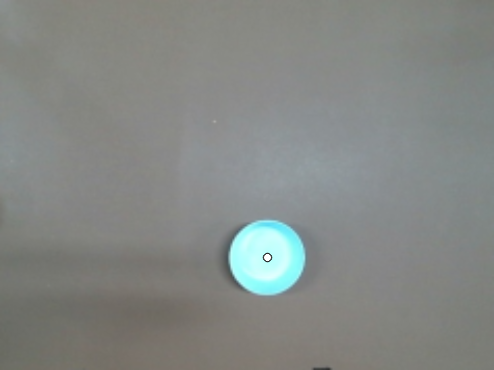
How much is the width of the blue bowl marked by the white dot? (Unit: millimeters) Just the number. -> 125
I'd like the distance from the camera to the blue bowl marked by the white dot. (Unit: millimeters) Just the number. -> 643
